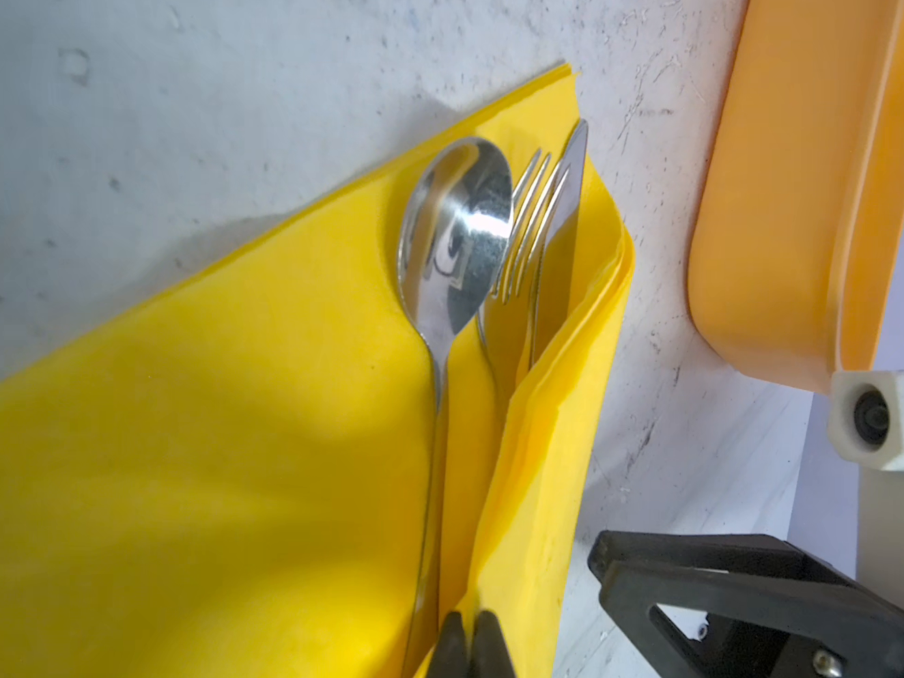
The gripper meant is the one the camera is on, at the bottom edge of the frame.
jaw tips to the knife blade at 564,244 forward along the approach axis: 9.5 centimetres
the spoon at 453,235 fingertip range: 8.2 centimetres
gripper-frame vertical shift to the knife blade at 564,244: Up by 5.6 centimetres
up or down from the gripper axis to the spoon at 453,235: Up
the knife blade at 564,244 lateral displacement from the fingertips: Right by 3.3 centimetres
